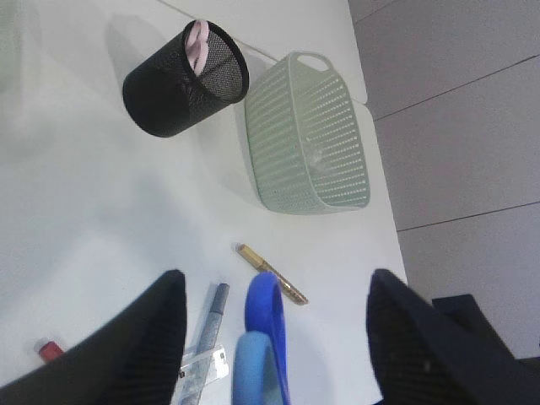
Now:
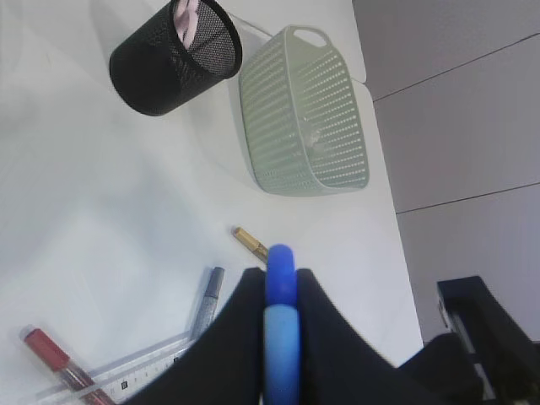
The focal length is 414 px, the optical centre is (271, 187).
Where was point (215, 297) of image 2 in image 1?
[220, 313]
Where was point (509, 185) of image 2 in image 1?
[509, 204]
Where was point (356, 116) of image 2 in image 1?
[357, 137]
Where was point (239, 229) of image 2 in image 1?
[243, 246]
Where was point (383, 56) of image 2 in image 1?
[384, 77]
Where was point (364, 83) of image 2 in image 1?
[364, 103]
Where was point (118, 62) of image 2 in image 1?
[131, 87]
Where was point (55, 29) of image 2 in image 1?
[72, 56]
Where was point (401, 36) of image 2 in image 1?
[401, 58]
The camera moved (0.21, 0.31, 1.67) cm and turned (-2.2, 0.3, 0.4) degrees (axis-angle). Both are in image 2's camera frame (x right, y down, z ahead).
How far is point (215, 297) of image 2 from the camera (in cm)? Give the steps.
In image 1: (220, 313)
Lens distortion: small
Without the rotation = (220, 313) rotated by (2.2, -0.3, -0.4) degrees = (219, 296)
Disparity in x = 219 - 215 = 4 px, too small to triangulate
Estimated depth ~ 41.8 cm
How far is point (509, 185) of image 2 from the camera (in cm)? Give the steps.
In image 1: (509, 204)
Lens distortion: small
Without the rotation = (509, 204) rotated by (2.2, -0.3, -0.4) degrees = (506, 186)
Disparity in x = 506 - 509 = -3 px, too small to triangulate
Estimated depth ~ 116.5 cm
